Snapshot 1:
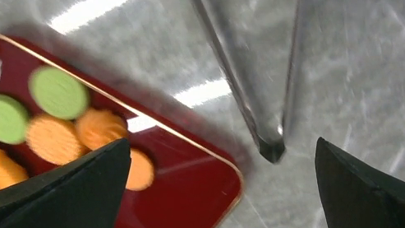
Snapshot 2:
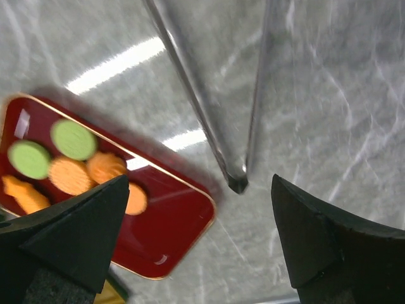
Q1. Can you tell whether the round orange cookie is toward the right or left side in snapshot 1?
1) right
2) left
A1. 2

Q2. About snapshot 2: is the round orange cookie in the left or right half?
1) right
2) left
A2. 2

